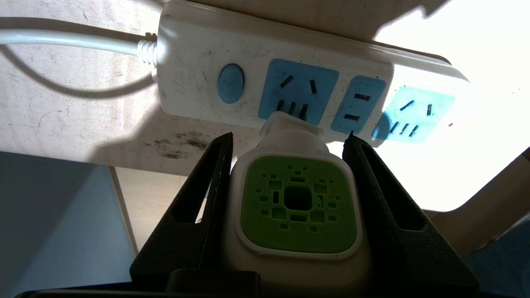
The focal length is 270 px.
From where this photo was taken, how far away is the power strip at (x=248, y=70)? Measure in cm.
13.7 centimeters
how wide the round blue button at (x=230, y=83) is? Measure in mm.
14 millimeters
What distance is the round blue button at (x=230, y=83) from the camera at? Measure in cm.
13.9 centimeters
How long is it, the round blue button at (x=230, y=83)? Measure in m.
0.021 meters
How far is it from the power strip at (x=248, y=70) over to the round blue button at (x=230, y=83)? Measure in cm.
1.1 centimeters
